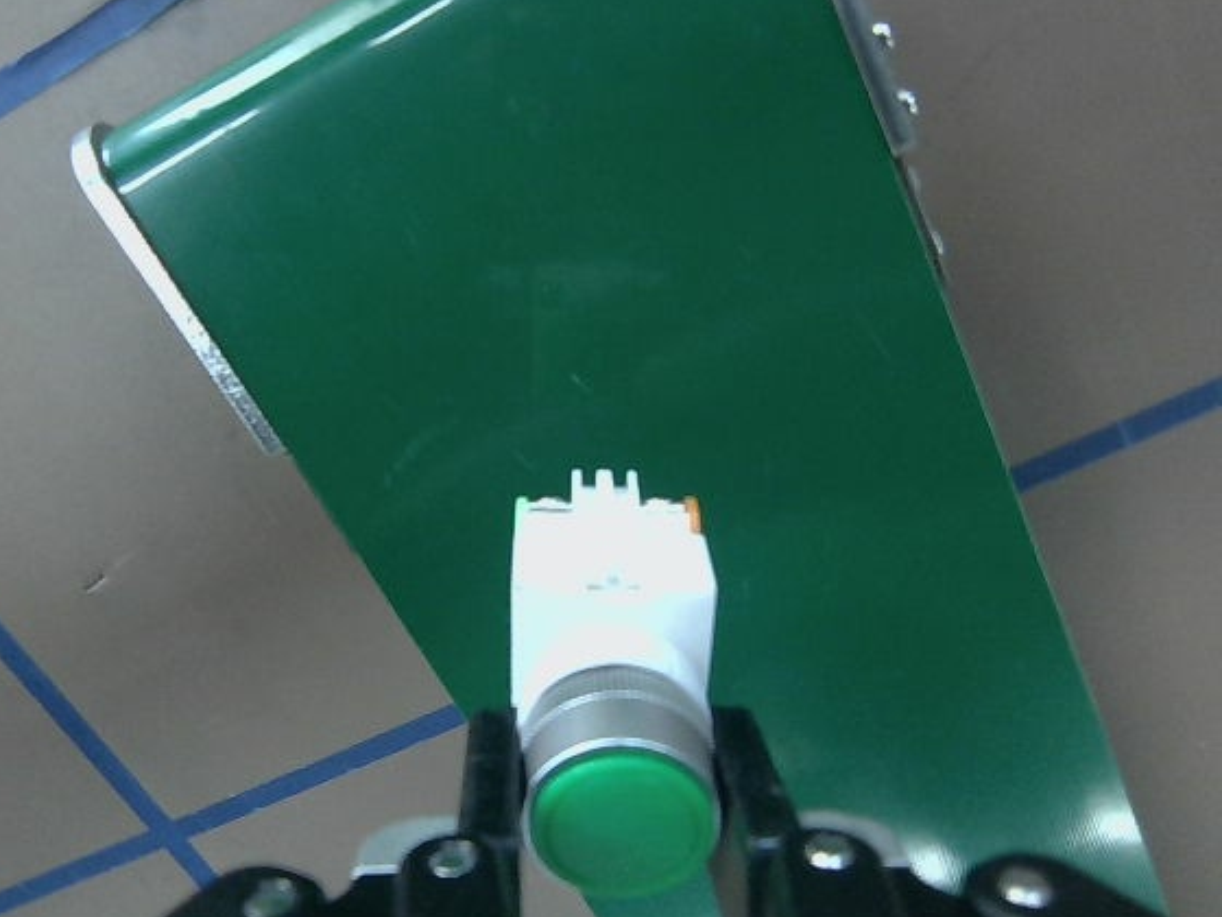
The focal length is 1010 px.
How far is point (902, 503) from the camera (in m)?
0.239
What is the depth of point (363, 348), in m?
0.226
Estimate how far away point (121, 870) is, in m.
0.386
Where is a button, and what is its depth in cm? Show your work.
Position in the image: (614, 647)
Endpoints: (511, 685), (707, 681)
Apparent size = sqrt((707 - 511)**2 + (685 - 681)**2) = 196 px
Real size ~ 2.9 cm
Distance = focal length * real size / apparent size = 1010 * 2.9 / 196 = 14.9 cm
